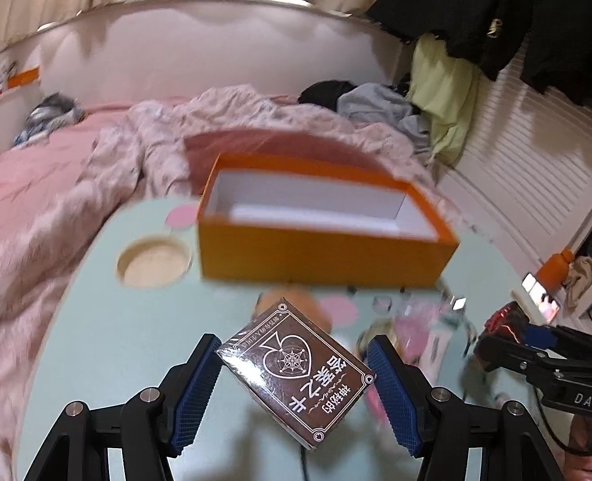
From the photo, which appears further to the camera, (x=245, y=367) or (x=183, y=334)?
(x=183, y=334)

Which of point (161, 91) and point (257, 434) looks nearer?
point (257, 434)

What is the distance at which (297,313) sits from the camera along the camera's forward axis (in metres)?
0.12

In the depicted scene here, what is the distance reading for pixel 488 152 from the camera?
748 mm

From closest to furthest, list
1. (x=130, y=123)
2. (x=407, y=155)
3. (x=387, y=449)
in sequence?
(x=387, y=449) → (x=130, y=123) → (x=407, y=155)

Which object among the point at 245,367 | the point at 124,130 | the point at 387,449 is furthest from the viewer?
the point at 124,130

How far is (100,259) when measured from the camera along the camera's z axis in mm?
224

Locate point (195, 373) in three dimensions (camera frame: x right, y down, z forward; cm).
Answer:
(-3.4, 4.4, 8.1)

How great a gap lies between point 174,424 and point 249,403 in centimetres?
10.8

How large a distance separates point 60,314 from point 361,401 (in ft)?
0.83

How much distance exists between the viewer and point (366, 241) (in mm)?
217

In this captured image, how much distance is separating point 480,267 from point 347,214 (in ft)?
0.69

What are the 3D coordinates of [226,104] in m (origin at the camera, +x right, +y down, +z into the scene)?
(-0.224, -0.450, 0.812)

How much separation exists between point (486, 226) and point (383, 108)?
628mm

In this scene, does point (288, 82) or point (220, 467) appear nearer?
point (220, 467)

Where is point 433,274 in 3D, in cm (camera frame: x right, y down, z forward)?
(14.2, 3.2, 25.8)

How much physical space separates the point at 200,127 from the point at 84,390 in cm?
81.9

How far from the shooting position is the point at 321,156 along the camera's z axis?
0.37 m

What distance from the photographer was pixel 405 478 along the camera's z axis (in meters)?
0.12

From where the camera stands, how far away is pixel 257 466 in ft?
0.39

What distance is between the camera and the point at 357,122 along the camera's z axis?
108.9cm

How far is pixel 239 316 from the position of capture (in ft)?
0.68

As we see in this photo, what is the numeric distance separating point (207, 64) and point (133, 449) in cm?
135.6
